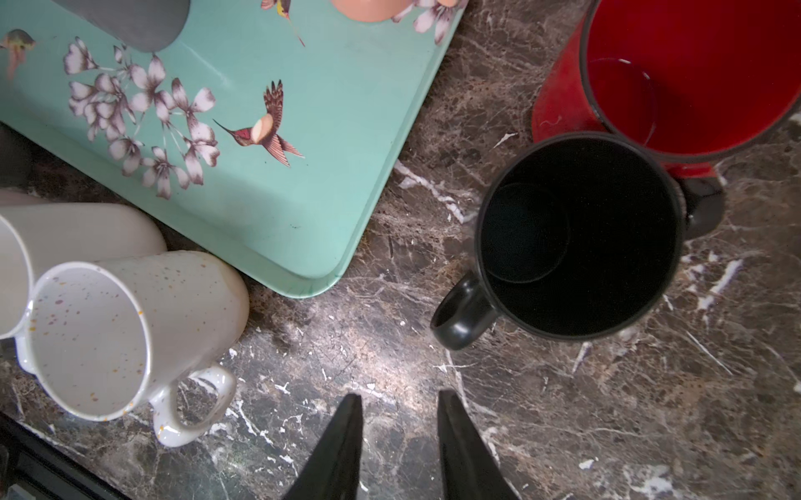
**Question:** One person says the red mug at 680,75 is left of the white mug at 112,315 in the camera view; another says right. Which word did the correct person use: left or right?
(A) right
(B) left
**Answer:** (A)

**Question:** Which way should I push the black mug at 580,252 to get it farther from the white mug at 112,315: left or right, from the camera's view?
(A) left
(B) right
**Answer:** (B)

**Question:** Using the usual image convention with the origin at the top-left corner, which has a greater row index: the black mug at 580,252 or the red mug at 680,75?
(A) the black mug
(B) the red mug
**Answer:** (A)

